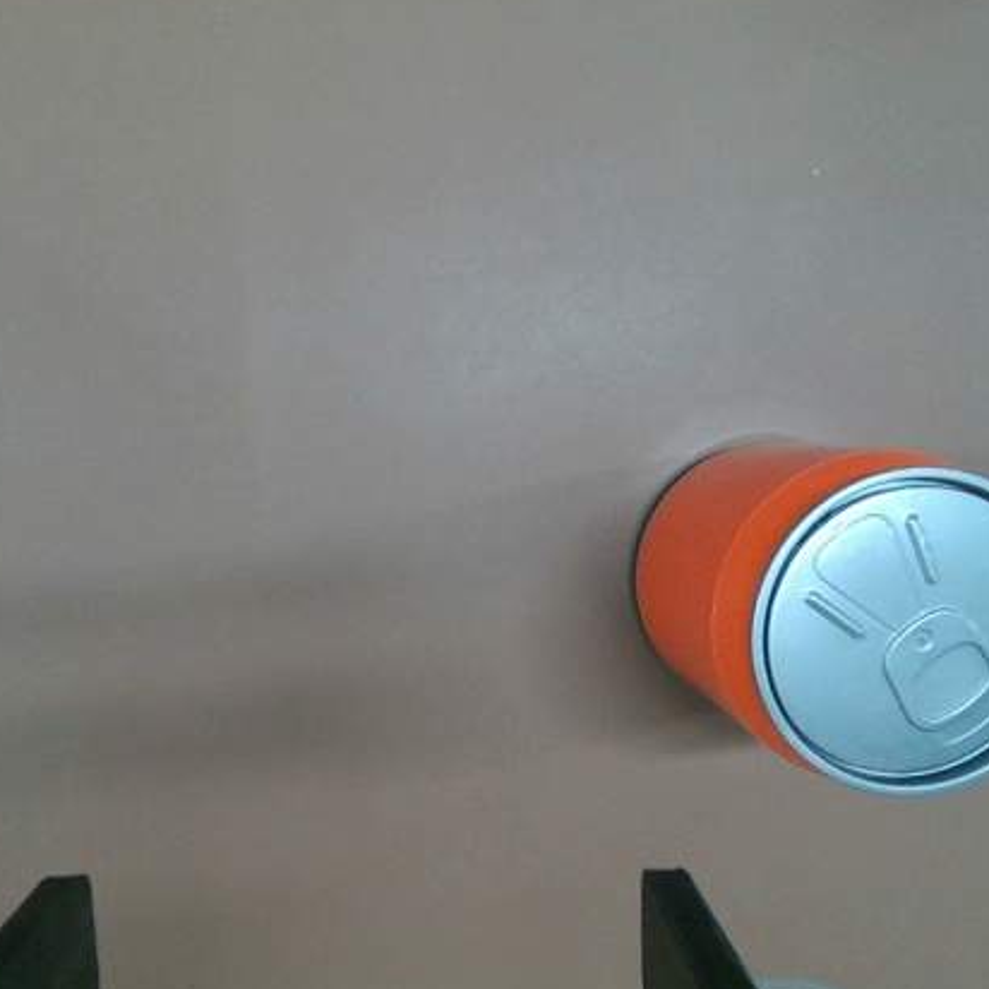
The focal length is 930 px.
Q: can u tell if the can is left or right of gripper
A: right
Q: gripper pushed 50 centimetres where it points... still short of the can? Write 1 for yes and 0 for no.
A: 0
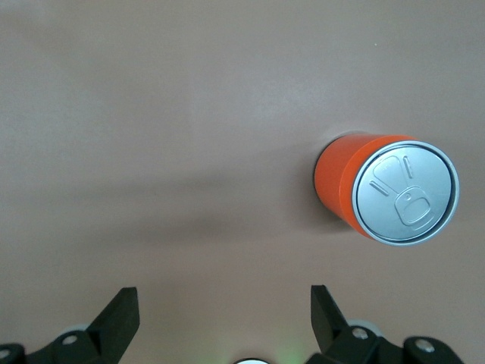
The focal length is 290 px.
Q: can u tell if the can near x=391, y=185 is left or right of gripper
A: right
Q: gripper pushed 10 centimetres where it points... still short of the can near x=391, y=185? Write 1 for yes and 0 for no.
A: 1
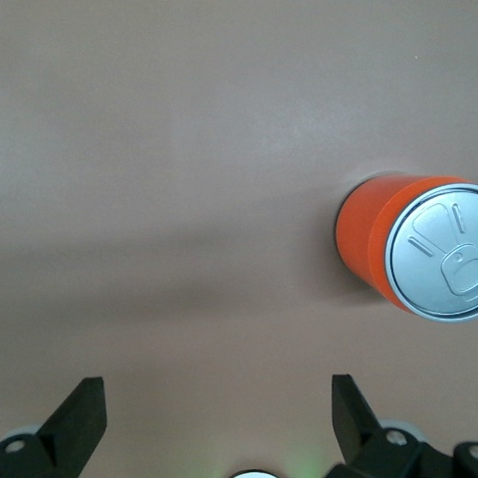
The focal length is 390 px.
Q: can u tell if the can is left or right of gripper
A: right
Q: gripper pushed 60 centimetres where it points... still short of the can? Write 1 for yes and 0 for no.
A: 0
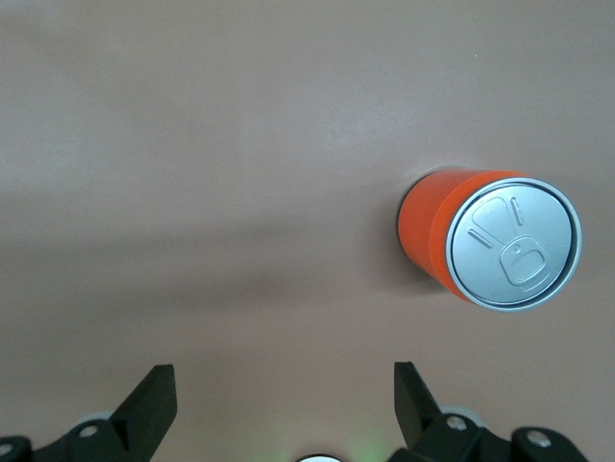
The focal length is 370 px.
Q: can u tell if the can near x=494, y=233 is left or right of gripper
A: right
Q: gripper pushed 44 centimetres where it points... still short of the can near x=494, y=233? Write 1 for yes and 0 for no.
A: 0
